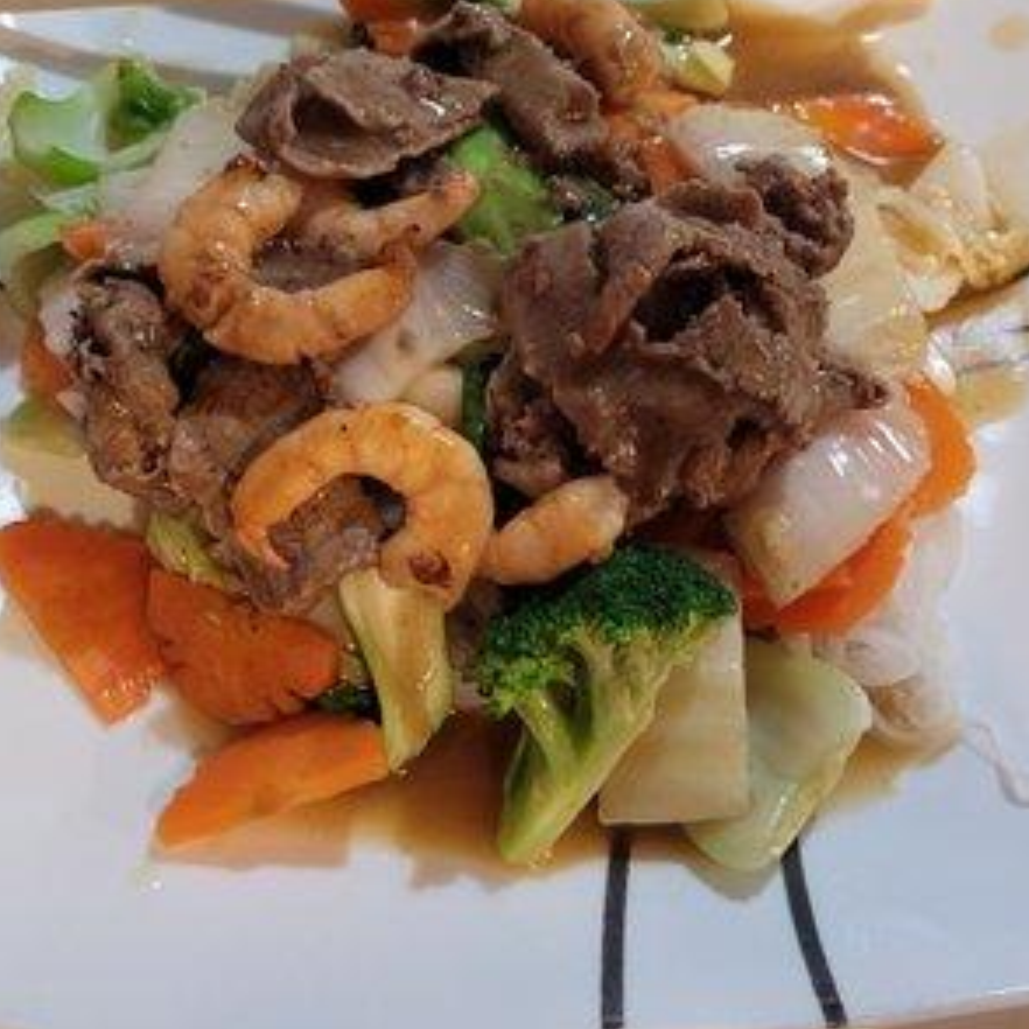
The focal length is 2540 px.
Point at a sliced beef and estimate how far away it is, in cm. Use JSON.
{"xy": [666, 351], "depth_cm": 42.3}
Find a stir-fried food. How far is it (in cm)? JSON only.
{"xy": [498, 404], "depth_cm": 43.5}
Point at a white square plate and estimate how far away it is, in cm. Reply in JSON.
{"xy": [883, 897], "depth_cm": 40.1}
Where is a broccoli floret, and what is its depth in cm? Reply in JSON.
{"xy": [589, 680], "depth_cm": 41.9}
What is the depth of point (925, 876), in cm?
40.4
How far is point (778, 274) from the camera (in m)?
0.43
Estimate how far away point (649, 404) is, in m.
0.42
